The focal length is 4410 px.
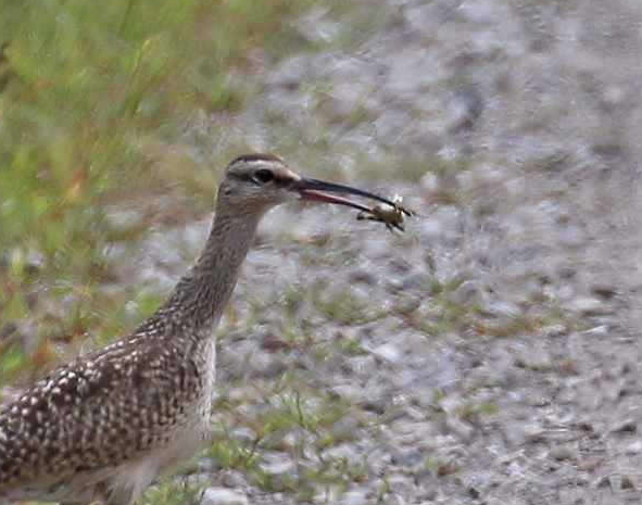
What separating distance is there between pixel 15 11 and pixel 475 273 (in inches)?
116

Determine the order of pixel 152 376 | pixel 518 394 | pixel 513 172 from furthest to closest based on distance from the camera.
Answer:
pixel 513 172 > pixel 518 394 > pixel 152 376

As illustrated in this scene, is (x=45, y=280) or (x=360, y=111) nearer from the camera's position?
(x=45, y=280)

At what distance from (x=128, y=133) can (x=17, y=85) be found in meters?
0.49

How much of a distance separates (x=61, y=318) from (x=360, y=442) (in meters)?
1.44

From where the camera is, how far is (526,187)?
15787mm

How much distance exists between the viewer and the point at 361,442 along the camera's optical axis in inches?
505

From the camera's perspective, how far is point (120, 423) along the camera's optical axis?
1090 centimetres

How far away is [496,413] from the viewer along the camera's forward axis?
13.1 meters

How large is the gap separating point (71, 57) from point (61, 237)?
7.17 ft

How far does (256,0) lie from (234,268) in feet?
21.5

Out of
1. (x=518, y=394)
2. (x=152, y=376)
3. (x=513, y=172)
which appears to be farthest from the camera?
(x=513, y=172)

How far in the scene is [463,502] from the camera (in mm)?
12109

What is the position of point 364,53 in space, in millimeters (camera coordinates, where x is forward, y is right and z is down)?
(17929, 176, -806)

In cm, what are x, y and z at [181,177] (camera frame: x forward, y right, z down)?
(1570, -49, -27)

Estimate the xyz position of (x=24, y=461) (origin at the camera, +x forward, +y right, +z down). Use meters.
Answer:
(10.74, -0.72, 0.51)

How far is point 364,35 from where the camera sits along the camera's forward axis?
1815cm

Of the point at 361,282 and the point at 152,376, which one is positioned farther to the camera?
the point at 361,282

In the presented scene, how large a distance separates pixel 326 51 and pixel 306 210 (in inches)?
81.7

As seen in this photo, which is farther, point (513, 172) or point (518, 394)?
point (513, 172)

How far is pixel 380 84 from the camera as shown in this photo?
1737 cm

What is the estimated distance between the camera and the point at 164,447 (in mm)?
11113

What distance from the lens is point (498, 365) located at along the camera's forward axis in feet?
44.7
